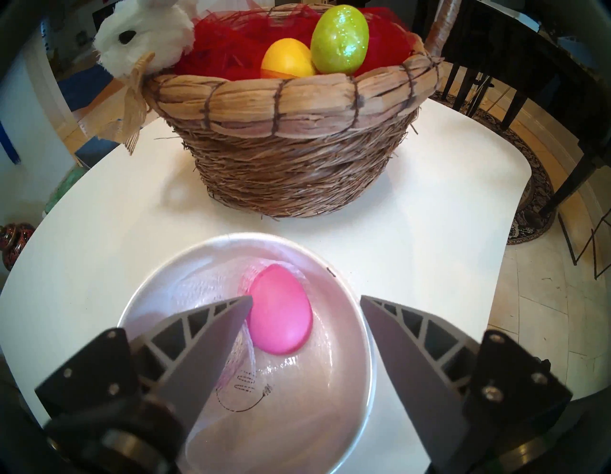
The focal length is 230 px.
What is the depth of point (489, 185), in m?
0.248
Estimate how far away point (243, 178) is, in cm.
16.1
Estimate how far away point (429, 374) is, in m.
0.069
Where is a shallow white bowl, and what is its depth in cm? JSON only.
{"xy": [343, 414], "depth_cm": 10.1}
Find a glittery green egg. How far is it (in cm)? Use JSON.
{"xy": [341, 36], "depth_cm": 11.5}
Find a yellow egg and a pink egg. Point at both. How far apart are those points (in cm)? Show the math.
Yellow egg: at (287, 59), depth ≈ 13.2 cm
Pink egg: at (281, 315), depth ≈ 12.3 cm
Difference in the image plane ≈ 15.1 cm
Depth difference = 13.2 - 12.3 = 0.9 cm
Total distance = √(difference in the image plane² + depth difference²) = √(15.1² + 0.9²) = 15.1 cm
